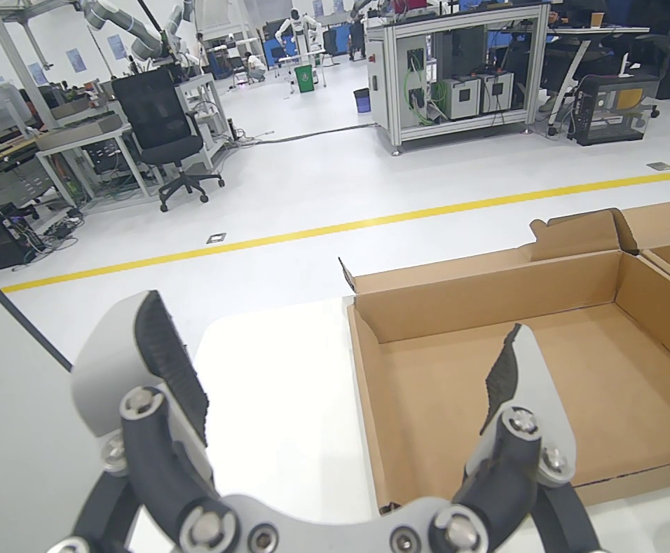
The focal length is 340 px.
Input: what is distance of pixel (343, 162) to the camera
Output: 10.0 ft.
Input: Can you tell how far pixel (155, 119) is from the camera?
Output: 9.3 ft.
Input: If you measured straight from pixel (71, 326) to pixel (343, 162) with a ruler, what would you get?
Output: 7.7 ft.
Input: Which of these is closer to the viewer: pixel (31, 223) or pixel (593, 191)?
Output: Pixel (593, 191).
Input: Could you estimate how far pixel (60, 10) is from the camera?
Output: 11.3 ft.
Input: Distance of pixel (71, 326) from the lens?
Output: 5.9 ft.
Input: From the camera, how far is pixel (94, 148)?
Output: 11.5 ft.
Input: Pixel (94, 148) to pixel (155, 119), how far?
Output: 4.0 ft.
